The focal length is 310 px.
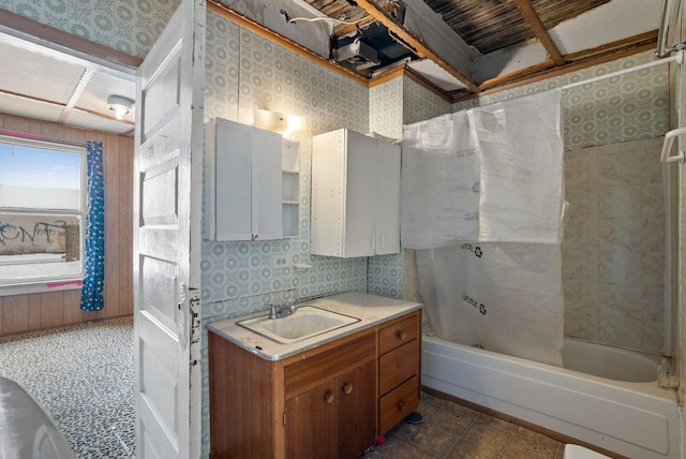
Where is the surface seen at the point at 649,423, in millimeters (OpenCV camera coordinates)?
(1537, 972, 1546)

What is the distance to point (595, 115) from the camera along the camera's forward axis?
7.42ft

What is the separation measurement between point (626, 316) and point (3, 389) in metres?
3.30

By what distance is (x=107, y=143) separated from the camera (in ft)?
13.4

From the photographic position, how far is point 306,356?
53.0 inches

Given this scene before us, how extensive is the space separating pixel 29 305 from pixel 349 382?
416 cm

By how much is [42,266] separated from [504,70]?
547 cm

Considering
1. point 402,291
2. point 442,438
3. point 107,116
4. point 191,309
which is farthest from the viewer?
point 107,116

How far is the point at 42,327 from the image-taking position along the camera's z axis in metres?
3.63

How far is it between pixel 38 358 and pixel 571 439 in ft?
13.9

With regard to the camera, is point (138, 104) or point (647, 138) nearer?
point (138, 104)

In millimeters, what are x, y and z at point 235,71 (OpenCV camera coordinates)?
(-613, -900, 1752)

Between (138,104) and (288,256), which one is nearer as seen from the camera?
(138,104)

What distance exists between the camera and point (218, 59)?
168 centimetres

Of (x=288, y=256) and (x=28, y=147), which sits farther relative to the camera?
(x=28, y=147)

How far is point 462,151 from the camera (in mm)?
2109

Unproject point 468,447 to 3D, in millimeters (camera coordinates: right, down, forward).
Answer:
(723, 1253, 1768)

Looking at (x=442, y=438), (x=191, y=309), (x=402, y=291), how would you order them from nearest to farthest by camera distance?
(x=191, y=309)
(x=442, y=438)
(x=402, y=291)

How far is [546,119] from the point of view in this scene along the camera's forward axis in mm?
1769

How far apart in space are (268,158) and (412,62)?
58.0 inches

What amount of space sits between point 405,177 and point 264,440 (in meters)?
1.87

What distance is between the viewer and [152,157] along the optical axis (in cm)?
127

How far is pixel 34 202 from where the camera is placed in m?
3.69
